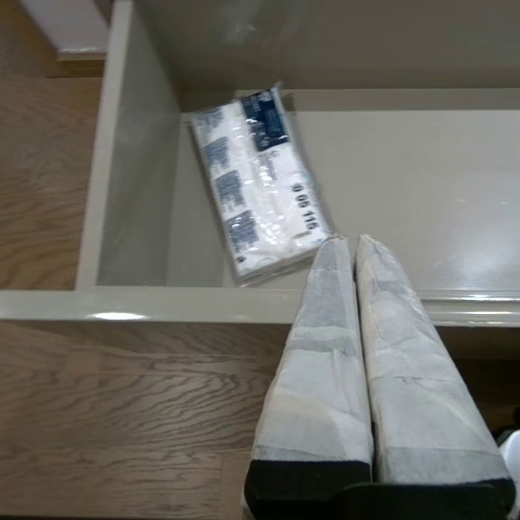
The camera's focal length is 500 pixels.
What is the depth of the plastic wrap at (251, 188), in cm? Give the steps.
True size ≈ 9.8 cm
Edge pixels: (215, 201), (306, 169)
Size in the image = √((306 − 215)² + (201 − 169)²) = 96 px
Depth = focal length × true size ÷ size in the image = 500 × 9.8 ÷ 96 = 51.0 cm
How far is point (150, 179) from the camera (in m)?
0.471
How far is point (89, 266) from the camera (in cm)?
36.5
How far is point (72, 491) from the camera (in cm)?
84.8
